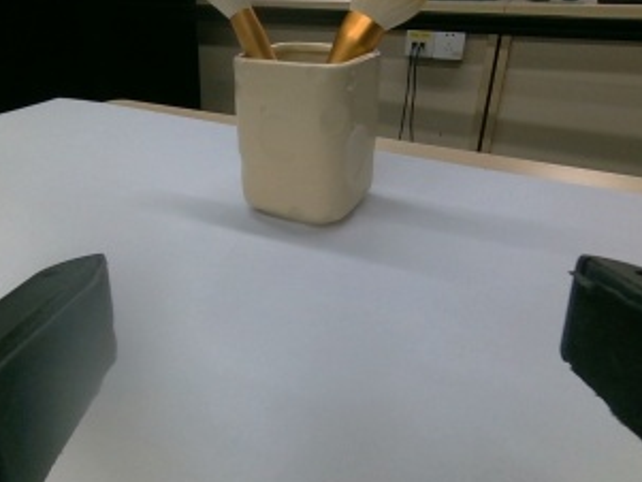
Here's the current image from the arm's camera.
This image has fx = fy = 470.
sensor-to-cup located at 306,133 distance:
11.2in.
farther of point 572,391 and point 376,52:
Point 376,52.
estimated 3D distance, the cup located at 306,133 to point 308,216:
2.3in.
point 218,376 camera distance:
8.0in.
point 308,216/point 56,137 farther from lens:
Point 56,137.
point 148,175-point 495,393 closer to camera:
Point 495,393.
line length point 495,393 to point 572,391:
1.3in.
